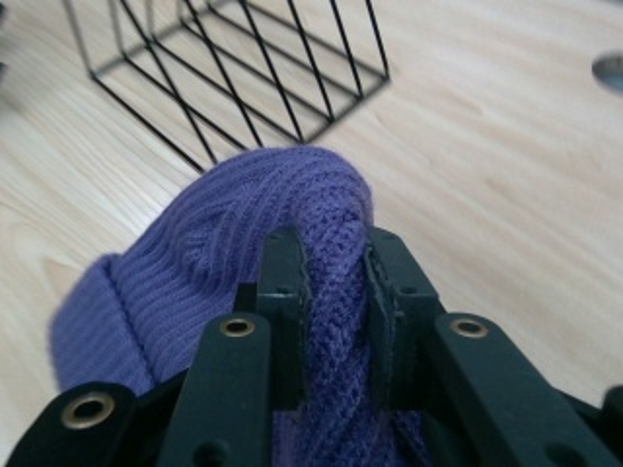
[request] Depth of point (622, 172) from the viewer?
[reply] 28 cm
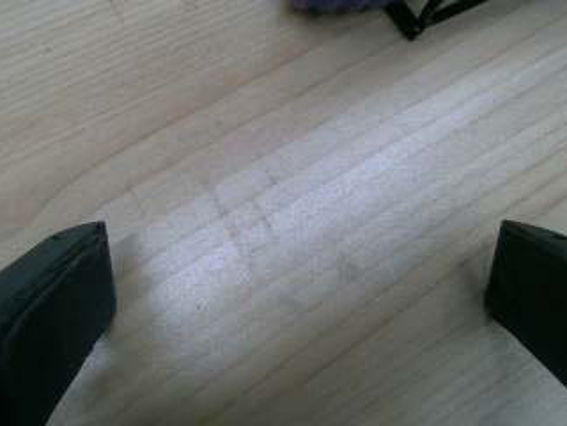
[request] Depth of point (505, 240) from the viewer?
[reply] 8 cm
